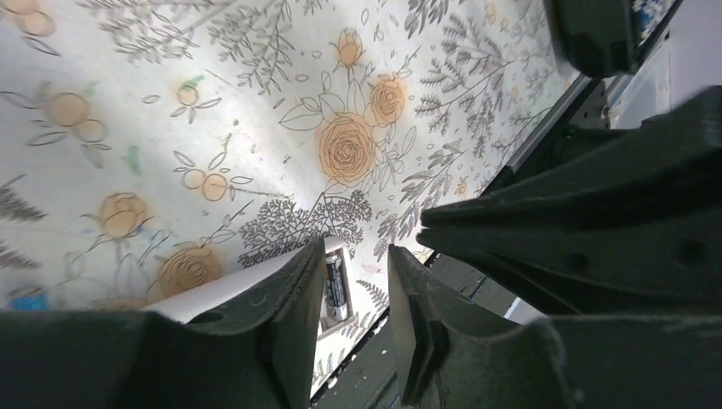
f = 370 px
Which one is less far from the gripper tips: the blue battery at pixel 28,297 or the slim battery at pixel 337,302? slim battery
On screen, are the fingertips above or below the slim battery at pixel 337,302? above
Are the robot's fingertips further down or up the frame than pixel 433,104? down
